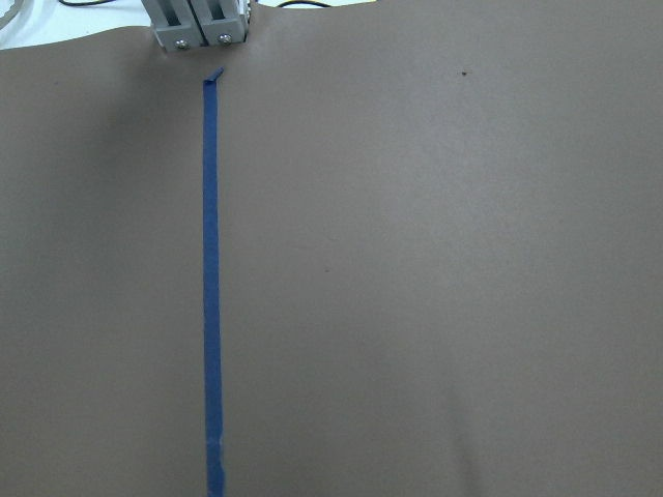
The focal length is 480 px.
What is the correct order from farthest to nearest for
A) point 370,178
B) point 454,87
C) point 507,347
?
point 454,87 → point 370,178 → point 507,347

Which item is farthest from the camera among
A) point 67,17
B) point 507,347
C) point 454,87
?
point 67,17

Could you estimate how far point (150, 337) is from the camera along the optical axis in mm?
295

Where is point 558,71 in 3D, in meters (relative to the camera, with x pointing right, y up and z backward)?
(0.162, 0.126, -0.343)

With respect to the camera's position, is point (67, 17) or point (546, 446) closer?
point (546, 446)

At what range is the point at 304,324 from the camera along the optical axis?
0.292m

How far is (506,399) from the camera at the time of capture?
270mm

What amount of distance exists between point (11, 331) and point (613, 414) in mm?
362

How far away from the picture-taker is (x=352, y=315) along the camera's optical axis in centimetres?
29.2

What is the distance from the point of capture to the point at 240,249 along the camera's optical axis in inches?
12.27

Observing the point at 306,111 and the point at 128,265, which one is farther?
the point at 306,111

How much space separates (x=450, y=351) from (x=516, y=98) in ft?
0.608

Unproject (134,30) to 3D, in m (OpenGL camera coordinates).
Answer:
(-0.158, 0.172, -0.381)

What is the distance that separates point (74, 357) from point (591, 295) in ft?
1.036

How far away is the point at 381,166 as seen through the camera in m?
0.326

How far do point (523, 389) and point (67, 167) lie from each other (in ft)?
1.100

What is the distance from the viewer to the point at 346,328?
289 mm

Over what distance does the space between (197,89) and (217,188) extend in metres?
0.086

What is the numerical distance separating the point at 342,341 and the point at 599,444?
5.92 inches

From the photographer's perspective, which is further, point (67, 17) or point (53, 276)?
point (67, 17)

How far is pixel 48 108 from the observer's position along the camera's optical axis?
361 millimetres

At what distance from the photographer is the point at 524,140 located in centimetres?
32.6

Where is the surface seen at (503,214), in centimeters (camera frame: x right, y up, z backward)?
(11.0, 2.1, -30.8)
